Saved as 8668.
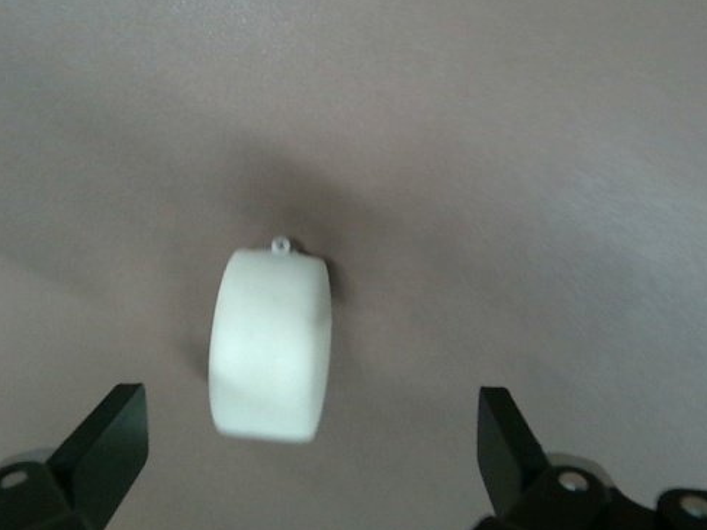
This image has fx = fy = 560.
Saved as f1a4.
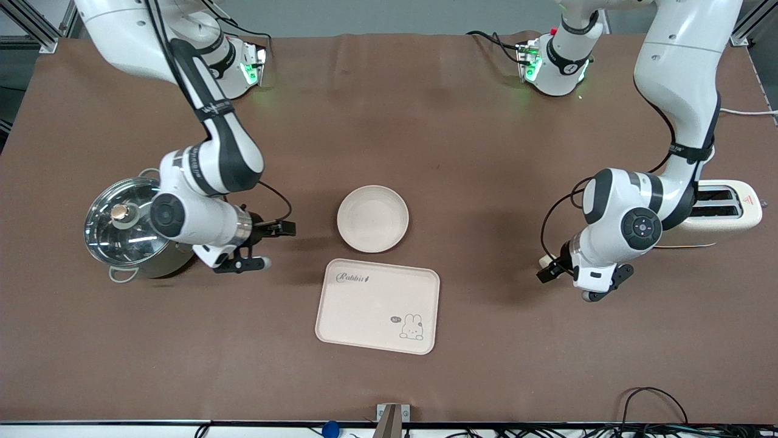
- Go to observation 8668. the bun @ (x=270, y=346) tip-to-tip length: 7 cm.
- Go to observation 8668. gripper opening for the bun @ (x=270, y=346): 4 cm.
